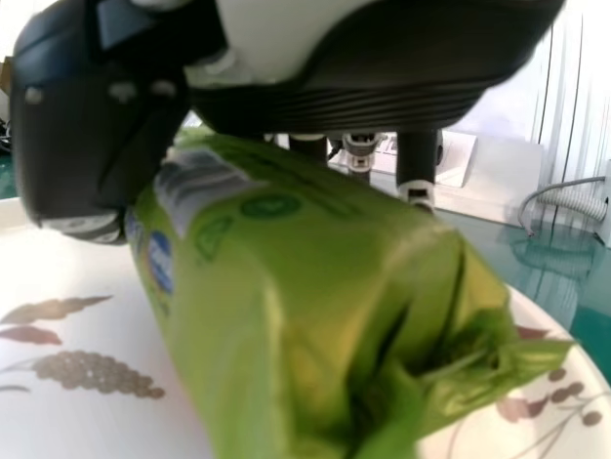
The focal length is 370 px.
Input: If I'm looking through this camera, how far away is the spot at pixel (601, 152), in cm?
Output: 36
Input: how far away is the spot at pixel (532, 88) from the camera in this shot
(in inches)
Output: 16
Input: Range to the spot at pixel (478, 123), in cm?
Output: 43
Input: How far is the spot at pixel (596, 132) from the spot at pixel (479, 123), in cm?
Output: 15
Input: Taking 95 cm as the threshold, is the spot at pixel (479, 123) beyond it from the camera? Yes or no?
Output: No.
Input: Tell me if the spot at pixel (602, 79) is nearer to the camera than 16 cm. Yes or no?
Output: No.
